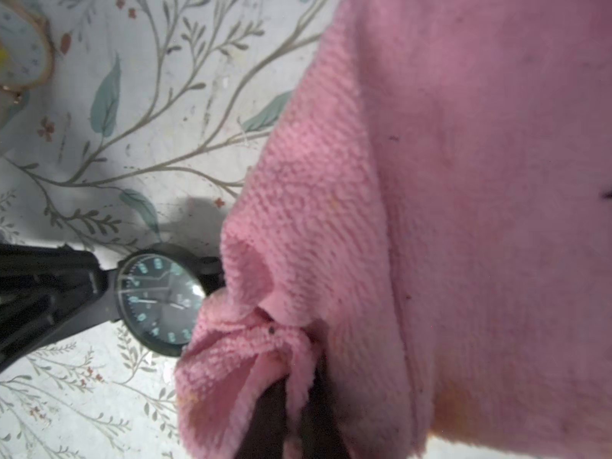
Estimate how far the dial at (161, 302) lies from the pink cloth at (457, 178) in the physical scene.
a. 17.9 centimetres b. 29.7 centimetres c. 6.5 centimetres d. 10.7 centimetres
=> d. 10.7 centimetres
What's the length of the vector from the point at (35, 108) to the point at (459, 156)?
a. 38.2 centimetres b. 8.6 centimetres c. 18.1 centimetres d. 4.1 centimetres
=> c. 18.1 centimetres
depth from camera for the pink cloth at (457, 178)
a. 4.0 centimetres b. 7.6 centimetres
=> b. 7.6 centimetres
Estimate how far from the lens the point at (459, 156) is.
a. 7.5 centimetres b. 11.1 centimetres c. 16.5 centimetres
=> a. 7.5 centimetres
